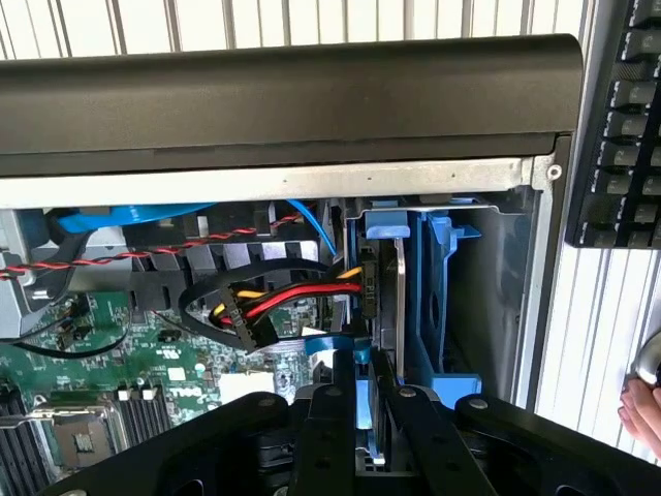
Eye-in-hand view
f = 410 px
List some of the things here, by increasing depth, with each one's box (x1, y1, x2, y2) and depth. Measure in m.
- blue flat cable: [59, 203, 215, 234], 0.151 m
- blue flat cable: [287, 199, 337, 257], 0.191 m
- black keyboard: [566, 0, 661, 249], 0.280 m
- green motherboard: [0, 292, 313, 426], 0.340 m

